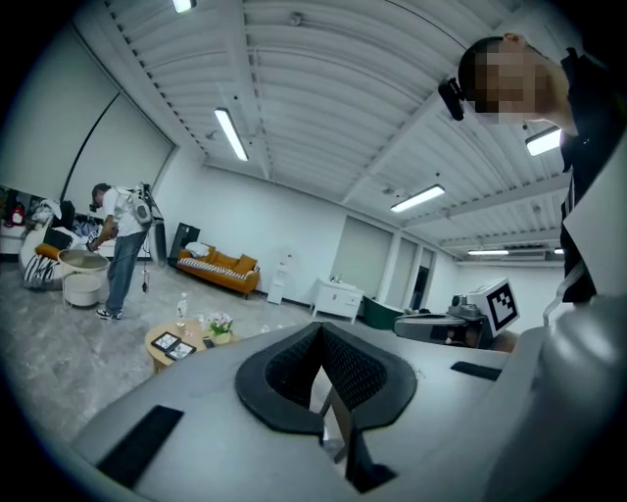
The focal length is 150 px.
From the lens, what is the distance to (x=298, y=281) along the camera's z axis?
343.1 cm

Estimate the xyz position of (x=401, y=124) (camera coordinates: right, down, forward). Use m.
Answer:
(0.960, -1.455, 1.258)

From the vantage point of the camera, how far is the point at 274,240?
11.120 feet

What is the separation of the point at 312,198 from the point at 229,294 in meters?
2.864

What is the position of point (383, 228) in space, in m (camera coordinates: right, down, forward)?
(1.860, -0.612, 3.957)

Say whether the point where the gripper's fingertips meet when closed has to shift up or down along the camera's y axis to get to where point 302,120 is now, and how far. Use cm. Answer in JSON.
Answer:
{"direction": "up", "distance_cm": 183.6}

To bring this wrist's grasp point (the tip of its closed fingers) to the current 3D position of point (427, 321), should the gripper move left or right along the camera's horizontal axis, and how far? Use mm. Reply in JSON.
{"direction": "right", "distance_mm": 145}

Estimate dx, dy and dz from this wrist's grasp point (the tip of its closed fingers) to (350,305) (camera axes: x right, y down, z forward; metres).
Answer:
(0.721, 1.168, 3.042)

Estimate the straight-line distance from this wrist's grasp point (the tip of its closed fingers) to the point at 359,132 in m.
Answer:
2.281

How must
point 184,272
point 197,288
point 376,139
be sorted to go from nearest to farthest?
point 376,139 → point 197,288 → point 184,272

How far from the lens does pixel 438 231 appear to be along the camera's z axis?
3516 millimetres

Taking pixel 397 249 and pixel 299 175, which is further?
pixel 397 249

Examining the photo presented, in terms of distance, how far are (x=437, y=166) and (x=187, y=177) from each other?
4.967m

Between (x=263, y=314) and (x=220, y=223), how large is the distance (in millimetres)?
2397

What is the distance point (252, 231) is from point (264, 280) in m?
1.183

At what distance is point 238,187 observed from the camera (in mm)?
3281

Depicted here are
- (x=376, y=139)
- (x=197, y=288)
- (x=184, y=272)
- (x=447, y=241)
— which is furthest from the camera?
(x=447, y=241)

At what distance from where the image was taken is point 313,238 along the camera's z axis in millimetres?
3556

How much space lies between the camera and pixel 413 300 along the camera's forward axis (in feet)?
13.800

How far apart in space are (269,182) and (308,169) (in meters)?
1.159

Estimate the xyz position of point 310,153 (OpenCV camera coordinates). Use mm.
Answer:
(-129, -1703, 2326)

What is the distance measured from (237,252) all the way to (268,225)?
0.969 metres

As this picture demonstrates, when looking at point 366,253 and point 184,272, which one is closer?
point 184,272

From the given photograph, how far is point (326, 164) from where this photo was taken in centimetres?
251.9

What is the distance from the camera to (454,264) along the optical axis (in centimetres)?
434.2

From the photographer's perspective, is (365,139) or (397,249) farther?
(397,249)

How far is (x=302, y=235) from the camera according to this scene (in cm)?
350.7
